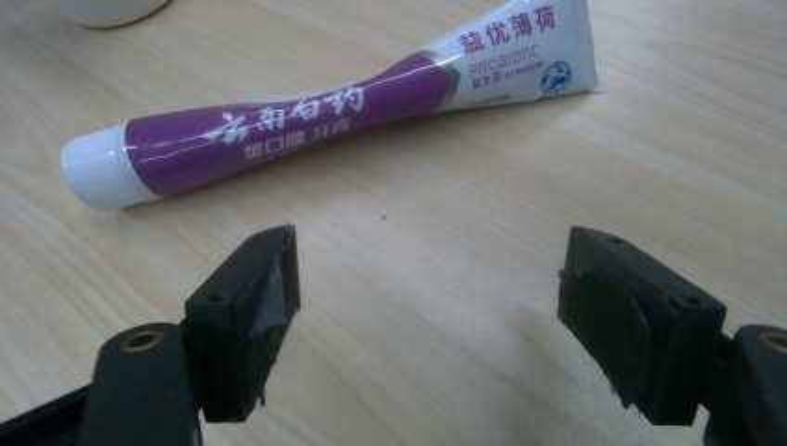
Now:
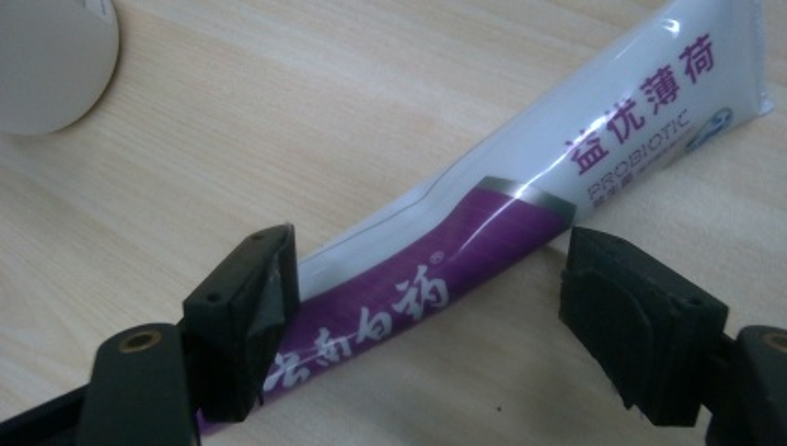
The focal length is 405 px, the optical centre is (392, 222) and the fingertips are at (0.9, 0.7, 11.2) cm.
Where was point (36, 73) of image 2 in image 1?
out of view
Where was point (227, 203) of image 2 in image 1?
[217, 81]
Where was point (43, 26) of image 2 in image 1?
out of view
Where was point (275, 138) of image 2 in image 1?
[269, 50]
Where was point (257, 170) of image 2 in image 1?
[248, 65]
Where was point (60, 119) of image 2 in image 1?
[110, 15]
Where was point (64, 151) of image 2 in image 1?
[102, 41]
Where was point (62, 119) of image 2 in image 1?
[112, 16]
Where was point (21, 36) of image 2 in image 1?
out of view
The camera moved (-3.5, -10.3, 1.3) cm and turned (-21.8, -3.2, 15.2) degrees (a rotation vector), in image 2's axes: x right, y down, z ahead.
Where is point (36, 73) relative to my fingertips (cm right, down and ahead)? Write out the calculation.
Match in image 1: out of view, so can't triangulate
Depth by eye ≈ 13.8 cm
Right of the camera ≈ -12.3 cm
Down from the camera ≈ -5.1 cm
From the fingertips = (right, down, depth) - fingertips = (-12.3, -5.1, 13.8) - (0.9, 0.7, 11.2) = (-13.2, -5.8, 2.6) cm
Between the fingers? no
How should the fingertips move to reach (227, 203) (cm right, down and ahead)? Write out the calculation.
Match in image 1: (217, 81)
Lens distortion: small
Corrected for the turn = (217, 81) rotated by (21.8, 3.2, -15.2) degrees = (151, -55)
Parallax in y = -55 - 203 = -258 px
Pixels from centre = -55 - 222 = -277 px
Depth = (focal length · move down - pixels from centre · move ahead) / parallax = (405 · (-10.3) - (-277) · 1.3) / (-258) = (-4171.5 - (-360.1)) / (-258) = -3811.4 / (-258) = 14.8 cm
Right of the camera = (x - centre x) · depth / focal length = (227 - 392) · 14.8 / 405 = -6.0 cm
Down from the camera = (y - centre y) · depth / focal length = (203 - 222) · 14.8 / 405 = -0.7 cm
From the fingertips = (right, down, depth) - fingertips = (-6.0, -0.7, 14.8) - (0.9, 0.7, 11.2) = (-6.9, -1.4, 3.6) cm
Between the fingers? no
